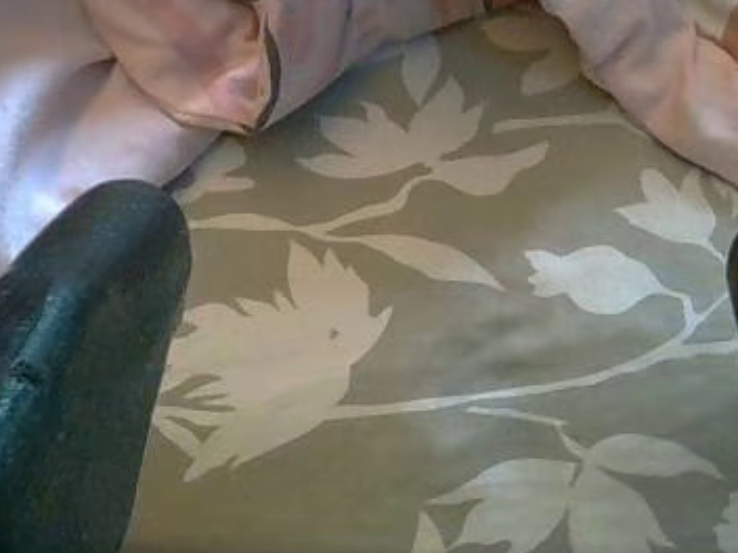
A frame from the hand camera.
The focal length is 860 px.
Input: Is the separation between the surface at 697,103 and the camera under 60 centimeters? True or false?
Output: true
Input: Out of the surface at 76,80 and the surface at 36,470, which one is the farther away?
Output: the surface at 76,80
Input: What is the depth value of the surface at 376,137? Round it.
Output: about 30 centimeters
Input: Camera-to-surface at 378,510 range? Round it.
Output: about 28 centimeters
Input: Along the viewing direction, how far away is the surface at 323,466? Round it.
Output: about 28 centimeters
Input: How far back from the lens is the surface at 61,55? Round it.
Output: about 26 centimeters
